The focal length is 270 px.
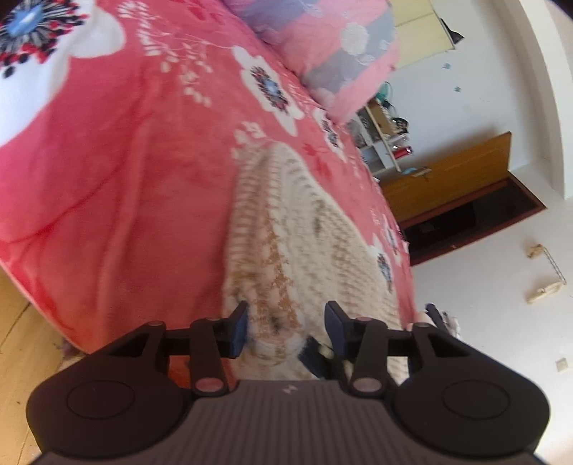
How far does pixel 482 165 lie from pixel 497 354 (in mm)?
1955

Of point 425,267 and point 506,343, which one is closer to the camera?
point 506,343

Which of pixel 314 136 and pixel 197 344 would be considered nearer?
pixel 197 344

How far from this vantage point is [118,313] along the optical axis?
0.125 metres

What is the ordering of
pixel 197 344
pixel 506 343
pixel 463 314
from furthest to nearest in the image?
pixel 463 314
pixel 506 343
pixel 197 344

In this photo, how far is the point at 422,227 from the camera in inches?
133.01

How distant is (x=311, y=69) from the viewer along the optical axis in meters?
0.718

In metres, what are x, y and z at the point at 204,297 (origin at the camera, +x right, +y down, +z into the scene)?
(-0.059, 0.036, 0.181)

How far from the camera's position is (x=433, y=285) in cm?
218.4

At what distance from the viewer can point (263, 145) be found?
0.355 metres

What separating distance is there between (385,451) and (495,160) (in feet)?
10.558

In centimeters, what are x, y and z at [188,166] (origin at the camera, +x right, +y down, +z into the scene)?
(-8.4, -6.9, 20.9)

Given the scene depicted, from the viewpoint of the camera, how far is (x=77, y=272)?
0.113 metres

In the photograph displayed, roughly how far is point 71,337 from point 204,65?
356 mm

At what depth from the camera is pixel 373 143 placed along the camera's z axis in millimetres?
2257

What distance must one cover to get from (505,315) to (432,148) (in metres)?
1.880

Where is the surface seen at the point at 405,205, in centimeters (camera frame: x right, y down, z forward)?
(130.7, -46.0, 277.0)

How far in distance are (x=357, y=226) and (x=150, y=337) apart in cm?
65.4

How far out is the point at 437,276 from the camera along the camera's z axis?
7.280 ft

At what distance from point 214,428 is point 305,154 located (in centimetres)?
55.7

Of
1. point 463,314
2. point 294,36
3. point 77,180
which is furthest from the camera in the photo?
point 463,314

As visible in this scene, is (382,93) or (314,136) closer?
(314,136)

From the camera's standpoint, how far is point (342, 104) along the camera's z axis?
2.862ft
